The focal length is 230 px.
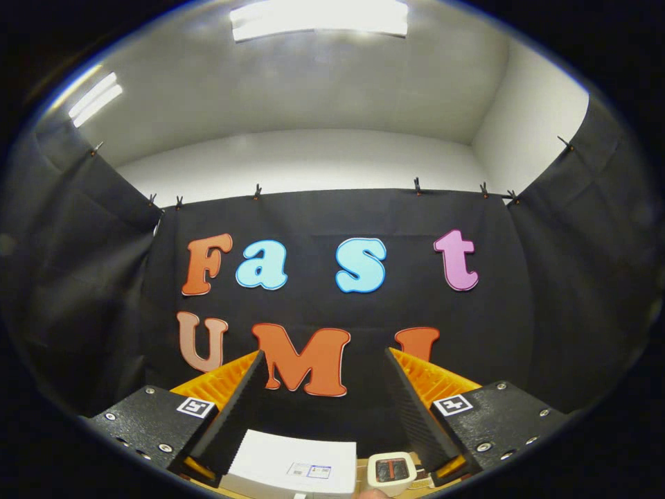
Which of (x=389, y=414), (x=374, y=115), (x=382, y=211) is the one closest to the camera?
(x=389, y=414)

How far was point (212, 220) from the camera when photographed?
1.029 m

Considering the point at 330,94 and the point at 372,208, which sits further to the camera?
the point at 330,94

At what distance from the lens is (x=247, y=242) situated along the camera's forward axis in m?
0.925

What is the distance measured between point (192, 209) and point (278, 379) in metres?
1.084

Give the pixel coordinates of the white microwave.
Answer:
(290,466)

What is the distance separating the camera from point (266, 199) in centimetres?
103.6

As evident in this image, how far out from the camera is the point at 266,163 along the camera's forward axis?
1.983 meters

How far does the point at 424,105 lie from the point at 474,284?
7.318 ft

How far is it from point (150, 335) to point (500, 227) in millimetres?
1781

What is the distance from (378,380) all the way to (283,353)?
33.7 centimetres

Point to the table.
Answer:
[422,482]

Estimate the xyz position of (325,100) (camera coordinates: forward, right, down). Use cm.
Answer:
(182.2, -4.9, -173.9)

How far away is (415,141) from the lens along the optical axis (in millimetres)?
2219

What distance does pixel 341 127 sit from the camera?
220.4cm

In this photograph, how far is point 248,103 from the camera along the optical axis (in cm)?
175.3

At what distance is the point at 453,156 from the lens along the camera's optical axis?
2131mm

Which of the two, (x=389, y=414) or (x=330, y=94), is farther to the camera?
(x=330, y=94)

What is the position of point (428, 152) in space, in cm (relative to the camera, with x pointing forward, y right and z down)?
(213.8, 106.2, -124.0)
